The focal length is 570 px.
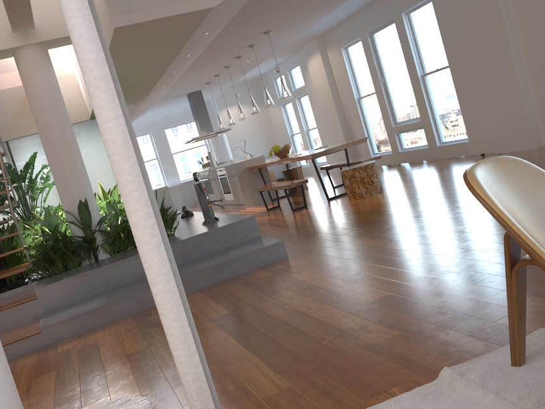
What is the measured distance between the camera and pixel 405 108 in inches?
378

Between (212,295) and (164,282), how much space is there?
2572 millimetres

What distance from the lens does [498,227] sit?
13.0ft

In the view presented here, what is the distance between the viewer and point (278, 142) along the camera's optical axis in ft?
49.4

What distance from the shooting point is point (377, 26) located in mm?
9458

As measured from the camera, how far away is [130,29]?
4846 mm

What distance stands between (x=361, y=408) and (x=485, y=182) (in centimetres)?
91

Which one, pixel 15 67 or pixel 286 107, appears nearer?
pixel 15 67

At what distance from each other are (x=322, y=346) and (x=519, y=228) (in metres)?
1.33

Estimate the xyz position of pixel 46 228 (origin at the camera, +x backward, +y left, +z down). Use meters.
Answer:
(-6.08, 2.42, 0.25)

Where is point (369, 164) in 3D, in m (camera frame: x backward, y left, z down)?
(-7.20, -1.21, -0.50)

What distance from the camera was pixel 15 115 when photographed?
9322mm

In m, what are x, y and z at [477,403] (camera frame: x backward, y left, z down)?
(-1.87, -0.66, 0.64)

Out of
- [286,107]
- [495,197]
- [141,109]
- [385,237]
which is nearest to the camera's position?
[495,197]

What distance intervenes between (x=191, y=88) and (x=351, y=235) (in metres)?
7.25

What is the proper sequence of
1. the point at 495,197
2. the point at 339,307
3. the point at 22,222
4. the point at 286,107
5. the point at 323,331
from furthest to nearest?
1. the point at 286,107
2. the point at 22,222
3. the point at 339,307
4. the point at 323,331
5. the point at 495,197

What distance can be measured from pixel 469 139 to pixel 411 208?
321cm

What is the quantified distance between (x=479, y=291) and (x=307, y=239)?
2.82 metres

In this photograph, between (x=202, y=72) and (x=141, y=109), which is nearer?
(x=202, y=72)

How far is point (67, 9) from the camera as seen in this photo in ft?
5.90

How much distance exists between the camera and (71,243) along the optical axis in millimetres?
5625

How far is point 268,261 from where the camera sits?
499cm

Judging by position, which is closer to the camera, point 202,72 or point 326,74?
point 202,72
